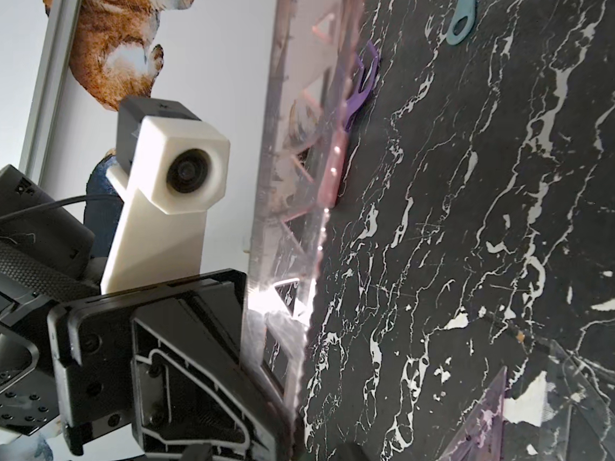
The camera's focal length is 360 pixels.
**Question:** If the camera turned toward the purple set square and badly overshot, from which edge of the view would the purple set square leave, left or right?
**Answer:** left

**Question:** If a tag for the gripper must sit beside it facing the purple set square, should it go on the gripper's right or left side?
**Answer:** right

